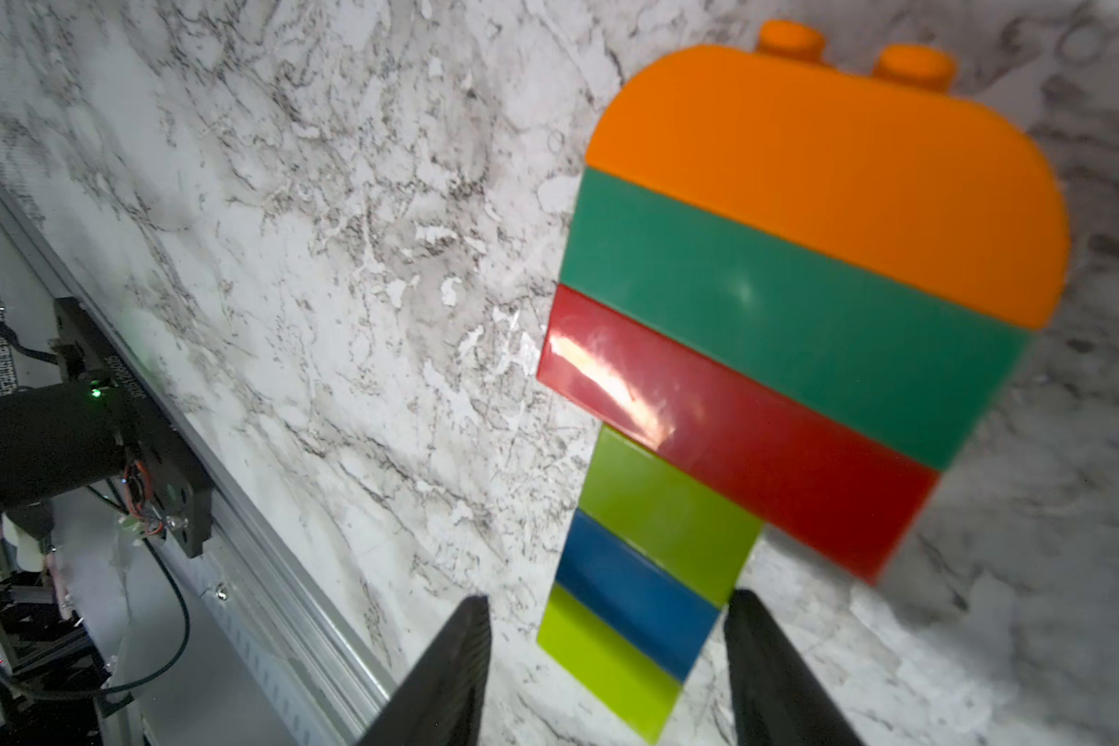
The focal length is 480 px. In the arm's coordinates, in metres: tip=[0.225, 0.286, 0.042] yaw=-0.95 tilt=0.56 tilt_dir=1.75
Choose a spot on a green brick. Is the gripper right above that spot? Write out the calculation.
Green brick: pixel (680, 523)
Spot straight below the gripper: (630, 594)
Gap right in the picture: about 0.011 m
Gap up in the picture: about 0.020 m
Picture right, in the arm's axes = (cos(yaw), sin(yaw)) = (cos(-0.95), sin(-0.95)) = (0.582, -0.813)
Picture up, in the arm's axes = (-sin(yaw), cos(yaw)) = (0.813, 0.582)
Move = gap right * picture right + gap up * picture up = 0.011 * (0.582, -0.813) + 0.020 * (0.813, 0.582) = (0.023, 0.003) m
Target = tip + move = (0.225, 0.286) + (0.023, 0.003) = (0.248, 0.289) m
Length of the move = sqrt(0.023^2 + 0.003^2) = 0.023 m
Lined up (within 0.02 m)? 0.023 >= 0.02, so no
